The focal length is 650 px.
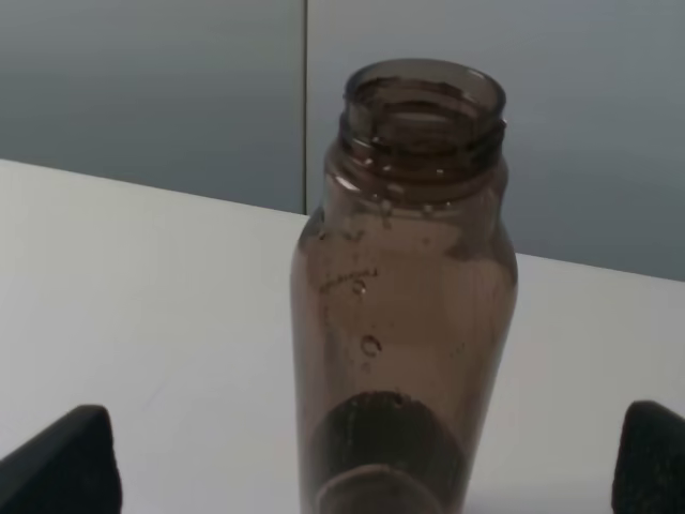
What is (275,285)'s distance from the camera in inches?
15.16

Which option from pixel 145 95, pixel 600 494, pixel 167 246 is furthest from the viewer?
pixel 145 95

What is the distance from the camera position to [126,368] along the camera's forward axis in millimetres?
335

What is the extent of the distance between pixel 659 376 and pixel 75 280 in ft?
1.075

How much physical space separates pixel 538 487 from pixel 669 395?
0.320ft

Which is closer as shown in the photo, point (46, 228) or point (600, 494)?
point (600, 494)

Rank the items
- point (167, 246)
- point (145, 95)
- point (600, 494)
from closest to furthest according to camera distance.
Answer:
point (600, 494) → point (167, 246) → point (145, 95)

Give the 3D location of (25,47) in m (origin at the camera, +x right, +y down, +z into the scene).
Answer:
(-0.304, -0.200, 0.625)

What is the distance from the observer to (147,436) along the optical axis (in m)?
0.306

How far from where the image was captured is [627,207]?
0.540 meters

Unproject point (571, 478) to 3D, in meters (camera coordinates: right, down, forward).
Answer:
(0.103, 0.100, 0.300)

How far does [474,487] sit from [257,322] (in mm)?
143

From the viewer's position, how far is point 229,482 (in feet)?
0.955

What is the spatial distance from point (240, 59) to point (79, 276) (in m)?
0.271

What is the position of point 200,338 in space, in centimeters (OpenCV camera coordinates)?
(-7.8, 4.3, 35.1)

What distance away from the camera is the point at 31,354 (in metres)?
0.338

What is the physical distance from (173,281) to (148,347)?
5.0 centimetres

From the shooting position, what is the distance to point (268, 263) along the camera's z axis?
15.69 inches

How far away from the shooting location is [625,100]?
49.0 cm

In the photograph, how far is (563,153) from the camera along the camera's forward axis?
529 mm

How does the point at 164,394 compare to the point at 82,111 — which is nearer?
the point at 164,394

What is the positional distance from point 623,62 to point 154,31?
0.387 metres
